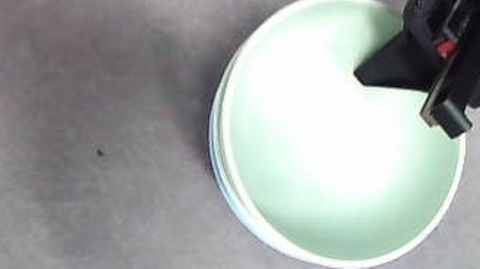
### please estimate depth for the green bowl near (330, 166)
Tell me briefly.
15.7 inches.

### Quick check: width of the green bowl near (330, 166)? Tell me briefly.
Around 5.1 inches across.

